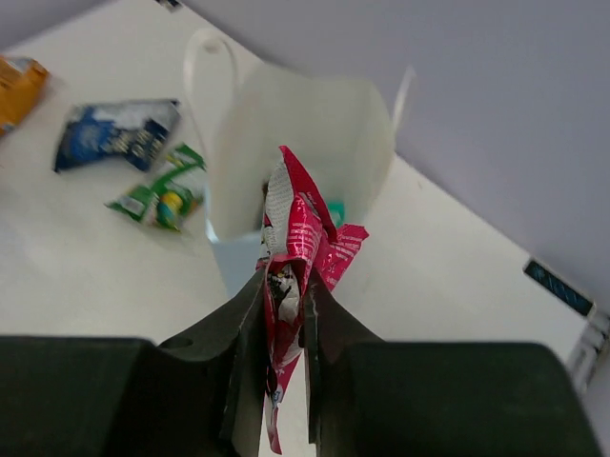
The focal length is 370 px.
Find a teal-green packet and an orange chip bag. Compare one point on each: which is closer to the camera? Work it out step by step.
Teal-green packet: pixel (162, 202), depth ~ 54.2 cm
Orange chip bag: pixel (24, 75), depth ~ 62.3 cm
Compare the depths: 54.2 < 62.3
Closer to the camera: teal-green packet
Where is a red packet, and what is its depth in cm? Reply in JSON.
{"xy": [301, 240], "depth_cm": 14.0}
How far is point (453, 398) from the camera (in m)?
0.03
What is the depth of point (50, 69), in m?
0.71
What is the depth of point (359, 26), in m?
0.56
